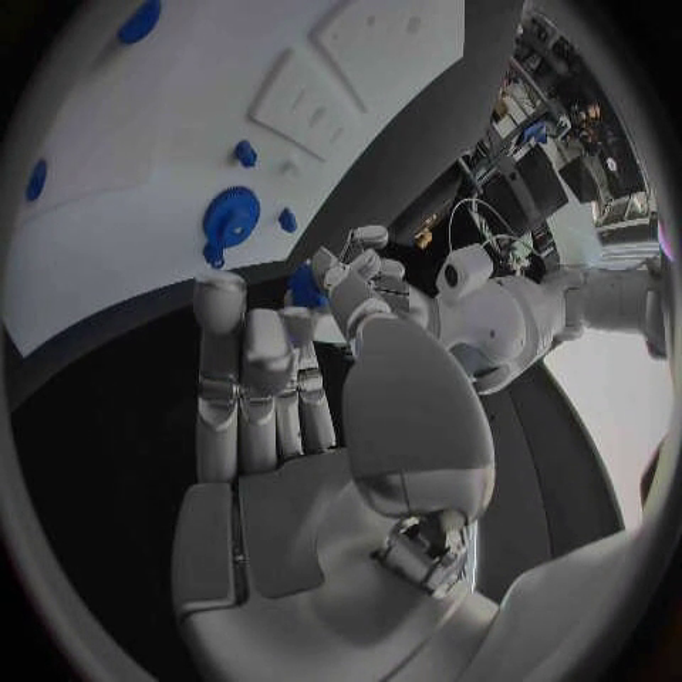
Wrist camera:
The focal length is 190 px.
Q1. How far away from the viewer does the blue gear at pixel <230, 216> sit? A rough figure will do.
A1. Approx. 149 millimeters

Q2. quick check: pixel <297, 205> or pixel <374, 171> closer to cam?
A2. Pixel <297, 205>

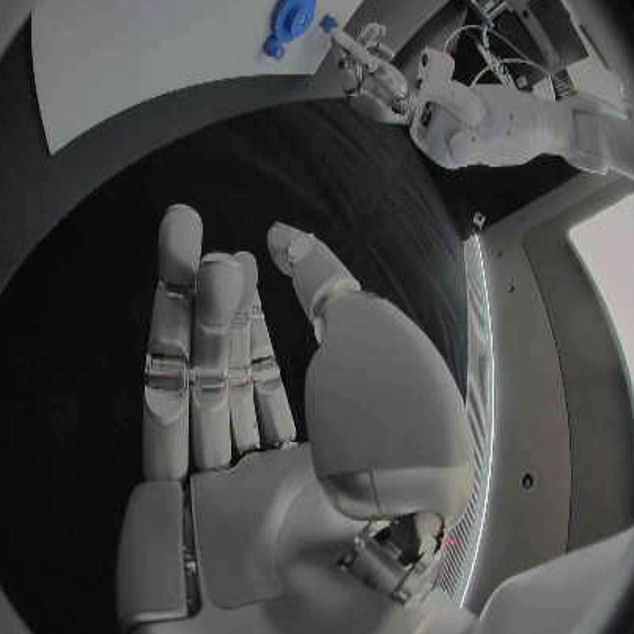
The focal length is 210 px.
Q3. How far away from the viewer does pixel <466, 354> sit? A rough figure will do.
A3. Approx. 1672 millimeters

Q4. quick check: pixel <280, 173> or pixel <321, 87> closer to cam?
A4. Pixel <321, 87>

